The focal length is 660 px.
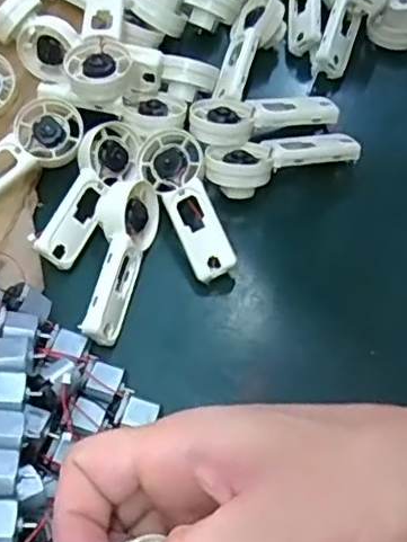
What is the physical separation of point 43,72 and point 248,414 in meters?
0.305

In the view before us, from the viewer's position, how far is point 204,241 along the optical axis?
366 mm

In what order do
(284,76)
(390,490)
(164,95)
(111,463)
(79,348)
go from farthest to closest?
(284,76)
(164,95)
(79,348)
(111,463)
(390,490)

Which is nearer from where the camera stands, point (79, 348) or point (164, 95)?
point (79, 348)

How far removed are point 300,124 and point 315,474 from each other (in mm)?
272

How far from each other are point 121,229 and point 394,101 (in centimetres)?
21.0

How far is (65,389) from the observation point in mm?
303

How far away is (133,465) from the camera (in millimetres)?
206

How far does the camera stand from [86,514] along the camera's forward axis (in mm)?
204

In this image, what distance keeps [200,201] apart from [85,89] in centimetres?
9.4

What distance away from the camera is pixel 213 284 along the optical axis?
371 mm

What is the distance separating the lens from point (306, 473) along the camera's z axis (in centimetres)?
18.1

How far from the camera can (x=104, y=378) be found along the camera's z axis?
32.9 centimetres

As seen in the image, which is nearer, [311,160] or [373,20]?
[311,160]

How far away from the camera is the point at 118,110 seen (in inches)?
15.71

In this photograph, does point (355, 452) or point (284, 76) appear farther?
point (284, 76)

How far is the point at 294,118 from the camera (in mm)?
409

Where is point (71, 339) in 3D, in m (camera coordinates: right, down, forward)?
(-0.068, 0.035, 0.338)

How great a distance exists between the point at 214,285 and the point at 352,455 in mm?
190

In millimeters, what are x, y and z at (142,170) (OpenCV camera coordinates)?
(-36, -60, 393)

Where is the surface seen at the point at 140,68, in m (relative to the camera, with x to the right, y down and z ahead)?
(-0.039, -0.125, 0.402)

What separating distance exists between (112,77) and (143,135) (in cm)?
4.0

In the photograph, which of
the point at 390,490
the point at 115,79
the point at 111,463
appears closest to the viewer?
the point at 390,490
